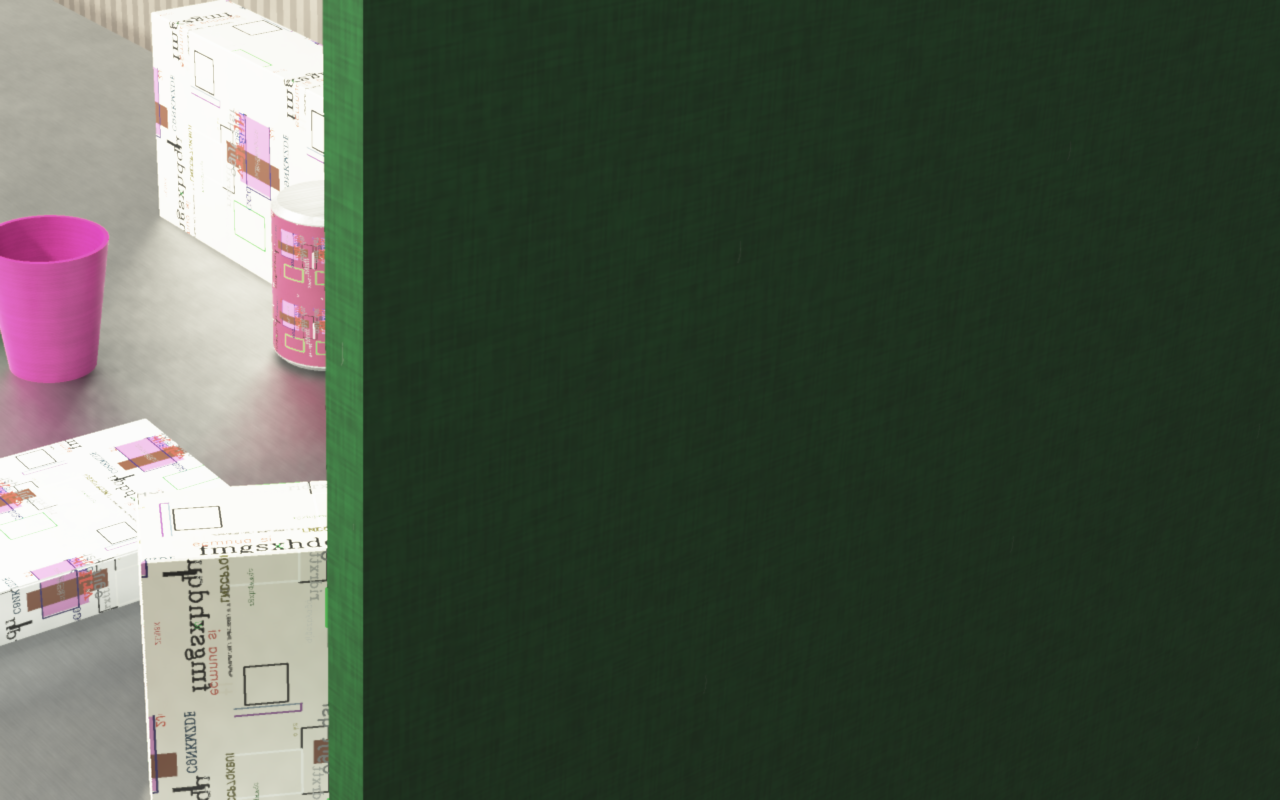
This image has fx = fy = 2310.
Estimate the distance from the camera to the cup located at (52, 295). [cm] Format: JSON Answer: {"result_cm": 146.1}
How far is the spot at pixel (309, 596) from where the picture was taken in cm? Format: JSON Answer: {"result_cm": 102.6}
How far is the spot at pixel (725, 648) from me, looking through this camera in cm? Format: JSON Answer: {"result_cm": 87.1}
